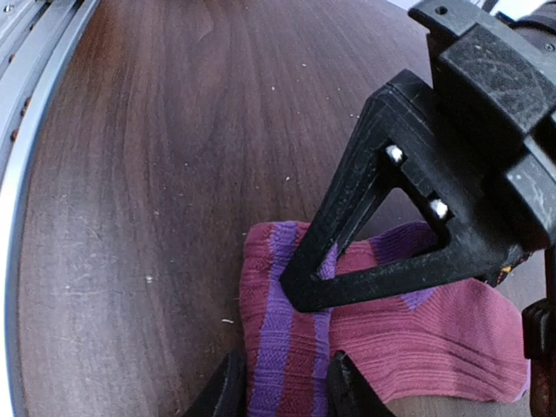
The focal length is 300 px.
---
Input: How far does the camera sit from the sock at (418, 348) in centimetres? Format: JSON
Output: {"result_cm": 12.2}
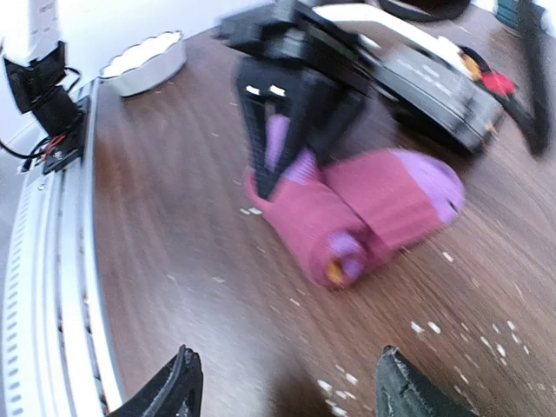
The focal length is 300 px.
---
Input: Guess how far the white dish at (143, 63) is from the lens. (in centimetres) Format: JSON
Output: {"result_cm": 32.8}
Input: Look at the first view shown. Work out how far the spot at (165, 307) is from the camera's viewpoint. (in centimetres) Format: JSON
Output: {"result_cm": 9.9}
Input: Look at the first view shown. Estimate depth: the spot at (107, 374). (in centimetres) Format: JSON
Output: {"result_cm": 7.9}
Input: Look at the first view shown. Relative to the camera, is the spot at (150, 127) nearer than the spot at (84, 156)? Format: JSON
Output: {"result": false}
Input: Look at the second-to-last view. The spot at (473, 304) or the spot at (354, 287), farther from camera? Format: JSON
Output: {"result": "spot at (473, 304)"}
